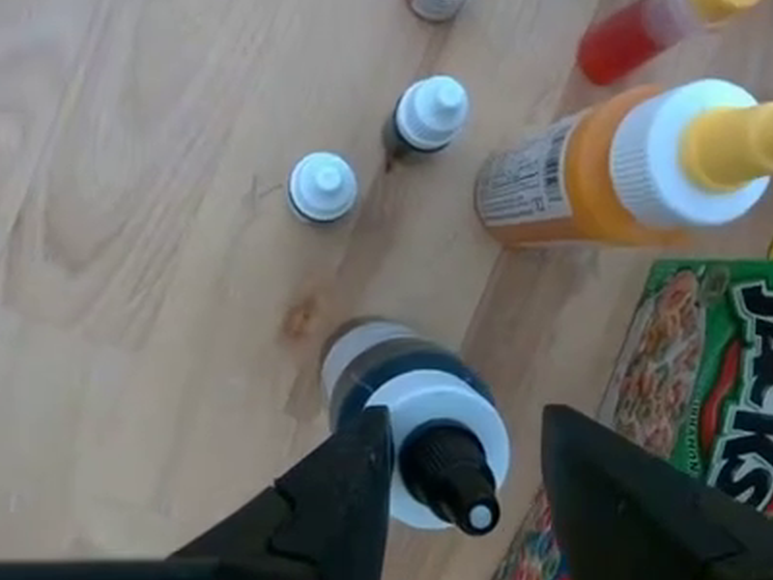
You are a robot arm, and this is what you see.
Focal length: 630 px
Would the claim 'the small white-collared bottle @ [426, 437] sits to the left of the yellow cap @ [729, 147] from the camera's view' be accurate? yes
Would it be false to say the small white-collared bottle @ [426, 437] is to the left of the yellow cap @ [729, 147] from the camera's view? no
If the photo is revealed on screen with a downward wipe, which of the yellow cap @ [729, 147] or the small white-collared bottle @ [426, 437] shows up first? the yellow cap
